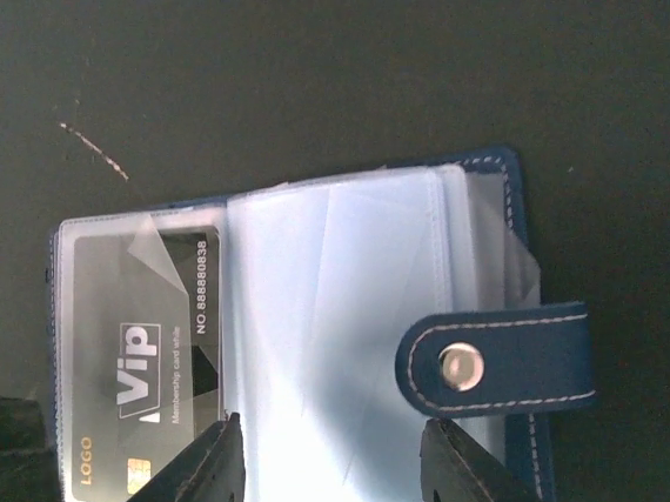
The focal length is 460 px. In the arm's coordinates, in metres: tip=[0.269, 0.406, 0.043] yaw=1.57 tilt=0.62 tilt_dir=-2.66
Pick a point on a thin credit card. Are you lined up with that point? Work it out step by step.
Thin credit card: at (145, 353)
Where the gripper would land if lowered straight down: (360, 422)
Offset right in the image ≈ -0.067 m
Offset up in the image ≈ 0.017 m
Image right, in the arm's axes = (cos(yaw), sin(yaw)) = (cos(1.57), sin(1.57)) = (0.001, 1.000)
Image up, in the arm's axes = (-sin(yaw), cos(yaw)) = (-1.000, 0.001)
Move = offset right × image right + offset up × image up = -0.067 × (0.001, 1.000) + 0.017 × (-1.000, 0.001) = (-0.017, -0.067) m
New position = tip + move = (0.269, 0.406) + (-0.017, -0.067) = (0.252, 0.339) m
Distance to move = √((-0.017)² + (-0.067)²) = 0.069 m
Lined up (within 0.02 m)? 0.069 ≥ 0.02, so no
